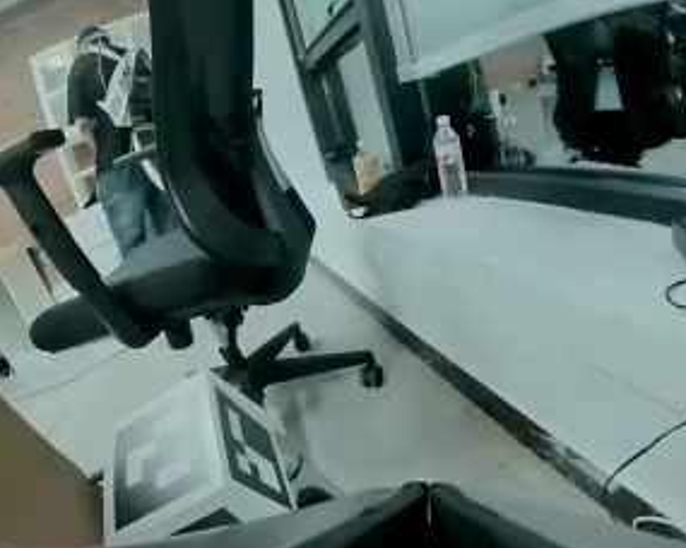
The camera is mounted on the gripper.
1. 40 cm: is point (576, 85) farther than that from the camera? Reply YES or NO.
YES
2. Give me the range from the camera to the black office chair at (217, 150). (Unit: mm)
607 mm
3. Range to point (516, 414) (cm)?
61 cm
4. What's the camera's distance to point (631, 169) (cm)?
63 cm
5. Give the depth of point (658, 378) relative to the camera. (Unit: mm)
286 mm
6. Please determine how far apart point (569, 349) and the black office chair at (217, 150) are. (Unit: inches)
25 in
